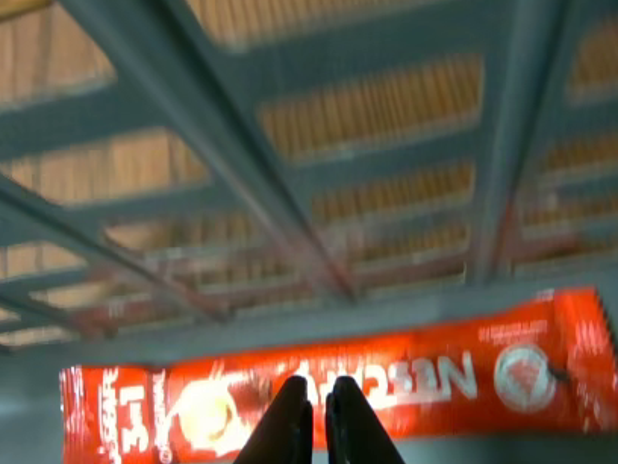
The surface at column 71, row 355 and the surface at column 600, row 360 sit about 15.5 centimeters from each other.
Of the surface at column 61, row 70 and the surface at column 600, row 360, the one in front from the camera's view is the surface at column 600, row 360.
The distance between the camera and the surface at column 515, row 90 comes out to 6.1 centimeters.
